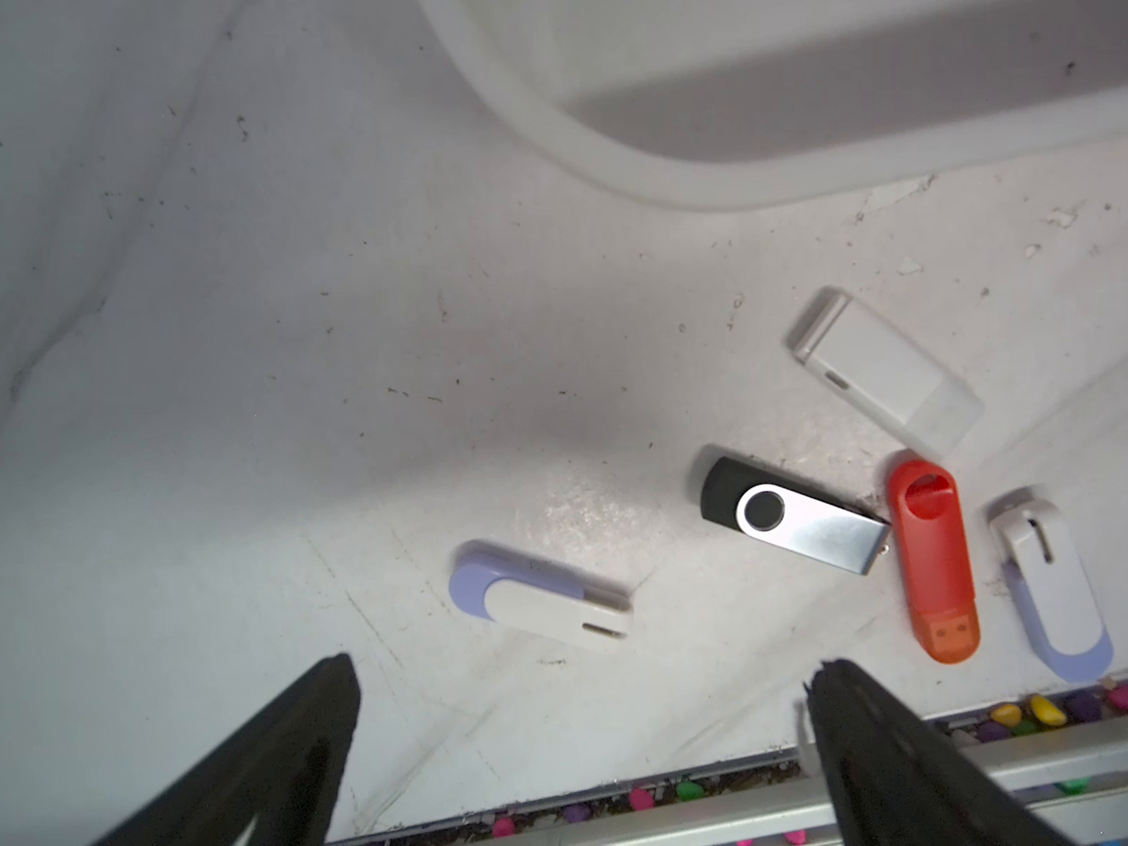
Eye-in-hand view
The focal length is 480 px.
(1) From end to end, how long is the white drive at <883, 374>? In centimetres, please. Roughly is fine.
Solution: That's around 5 cm.
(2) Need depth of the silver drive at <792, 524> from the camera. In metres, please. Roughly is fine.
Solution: The silver drive at <792, 524> sits about 0.14 m away.
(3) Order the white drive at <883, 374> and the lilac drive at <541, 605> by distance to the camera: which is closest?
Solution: The nearer one is the white drive.
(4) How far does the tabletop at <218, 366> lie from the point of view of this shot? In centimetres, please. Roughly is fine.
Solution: Roughly 15 cm.
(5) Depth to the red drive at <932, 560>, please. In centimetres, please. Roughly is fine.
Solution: It's about 14 cm away.
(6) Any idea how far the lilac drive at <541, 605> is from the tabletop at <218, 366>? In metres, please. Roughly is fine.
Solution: 0.12 m
